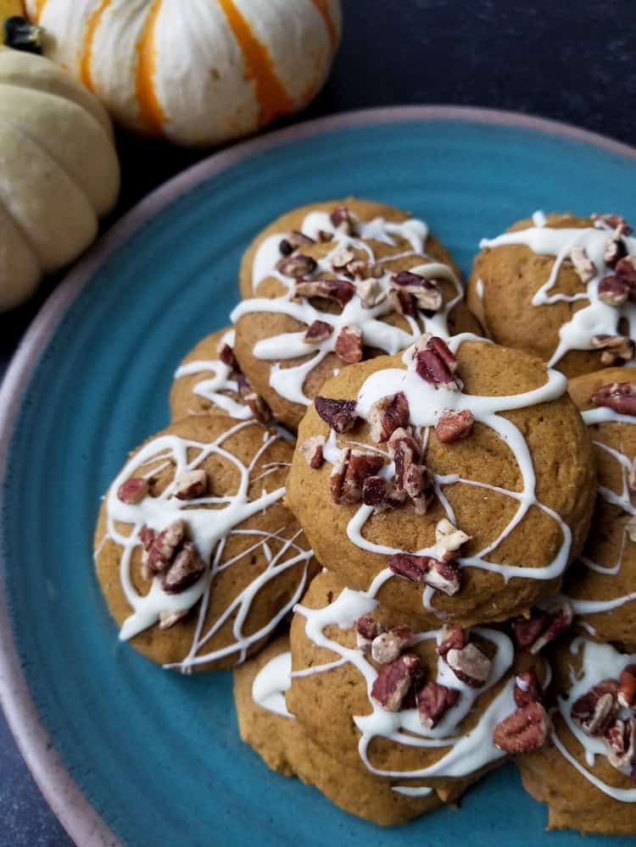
Query: Please compute the straight-line distance between the round baked cookie located at <447, 480> and point <2, 30>. In millimeters, please. Format: JSON
Result: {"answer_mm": 227}
Query: Roughly how far is the chopped pecan piece located at <542, 626> from the nut fragment located at <523, 729> in the actual scene in millimeters? Format: JSON
Result: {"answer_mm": 24}
Query: How far is point <482, 555> from point <48, 672> in millimeters? Format: JSON
Result: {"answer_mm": 124}
Query: how far away is the nut fragment located at <523, 729> from the camera in this shot
In millimeters, please. Format: JSON
Result: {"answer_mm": 270}
Query: 400 mm — is the round baked cookie located at <447, 480> closer than that to the camera? Format: JSON
Result: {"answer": true}
Query: In this image, which is closer: point <2, 30> or the chopped pecan piece located at <542, 626>? Format: JSON
Result: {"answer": "chopped pecan piece located at <542, 626>"}
Query: For this image, determine the depth of point <48, 672>. In millimeters, please. Format: JSON
Result: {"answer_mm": 304}
